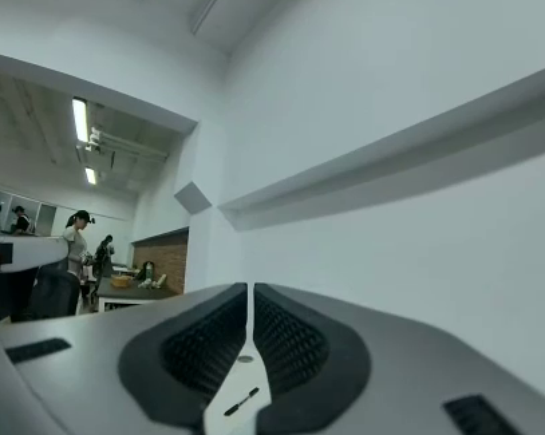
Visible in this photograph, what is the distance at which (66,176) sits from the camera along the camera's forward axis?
14.163 ft

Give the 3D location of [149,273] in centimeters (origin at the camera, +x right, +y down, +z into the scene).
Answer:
(-170.6, 85.3, 257.1)

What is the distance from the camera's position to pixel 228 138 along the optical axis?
1349mm

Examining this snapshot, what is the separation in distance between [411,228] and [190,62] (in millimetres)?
2000

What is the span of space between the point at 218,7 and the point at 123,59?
979 mm

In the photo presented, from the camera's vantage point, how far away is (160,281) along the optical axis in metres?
2.509

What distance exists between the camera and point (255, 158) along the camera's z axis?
1044 millimetres

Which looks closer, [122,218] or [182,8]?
[182,8]

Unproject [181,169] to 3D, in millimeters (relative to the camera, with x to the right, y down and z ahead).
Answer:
(-730, -372, 1484)

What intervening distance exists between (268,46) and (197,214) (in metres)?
1.389

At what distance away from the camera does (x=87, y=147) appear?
2739mm

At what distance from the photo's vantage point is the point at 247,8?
1.197 metres

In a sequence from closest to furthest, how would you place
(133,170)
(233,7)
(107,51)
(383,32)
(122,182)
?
(383,32) < (107,51) < (233,7) < (133,170) < (122,182)

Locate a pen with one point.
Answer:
(237, 406)

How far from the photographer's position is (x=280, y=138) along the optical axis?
2.985ft

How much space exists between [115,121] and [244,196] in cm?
347.3

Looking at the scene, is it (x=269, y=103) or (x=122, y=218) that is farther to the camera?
(x=122, y=218)

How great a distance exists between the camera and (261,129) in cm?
104.0
